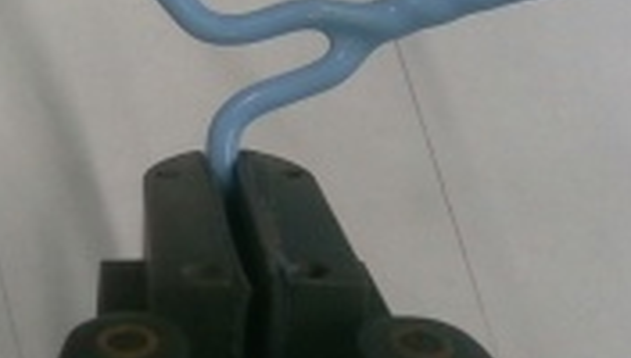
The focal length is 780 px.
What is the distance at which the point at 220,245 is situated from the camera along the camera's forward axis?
0.258 feet

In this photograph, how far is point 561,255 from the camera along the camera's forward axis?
17.8 cm

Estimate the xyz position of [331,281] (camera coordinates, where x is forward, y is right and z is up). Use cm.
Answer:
(7.4, 0.1, -0.9)

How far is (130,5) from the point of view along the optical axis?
15.7 centimetres

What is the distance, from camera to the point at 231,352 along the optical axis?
0.073 m

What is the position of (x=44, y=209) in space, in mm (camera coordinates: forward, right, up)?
(144, -52, -6)

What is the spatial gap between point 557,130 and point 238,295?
127 mm

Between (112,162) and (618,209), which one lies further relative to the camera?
(618,209)

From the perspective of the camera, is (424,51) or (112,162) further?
(424,51)

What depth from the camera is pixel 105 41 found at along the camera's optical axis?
154 millimetres

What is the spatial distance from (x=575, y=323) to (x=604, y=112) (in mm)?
47

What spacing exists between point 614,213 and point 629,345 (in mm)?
28

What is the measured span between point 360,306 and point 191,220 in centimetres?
2.1

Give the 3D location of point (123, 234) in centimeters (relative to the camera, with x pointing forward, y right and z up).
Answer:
(14.8, -3.7, -1.1)

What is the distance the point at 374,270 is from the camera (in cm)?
16.4

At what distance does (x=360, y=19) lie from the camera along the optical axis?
0.106m

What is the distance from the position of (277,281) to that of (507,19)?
12.7cm

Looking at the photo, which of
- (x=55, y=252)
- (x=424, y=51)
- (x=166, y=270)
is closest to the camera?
(x=166, y=270)

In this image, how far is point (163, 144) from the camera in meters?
0.154

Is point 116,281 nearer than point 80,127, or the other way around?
point 116,281

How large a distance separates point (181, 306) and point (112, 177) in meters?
0.083

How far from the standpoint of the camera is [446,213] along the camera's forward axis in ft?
0.563

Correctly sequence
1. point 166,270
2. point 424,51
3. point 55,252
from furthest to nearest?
1. point 424,51
2. point 55,252
3. point 166,270
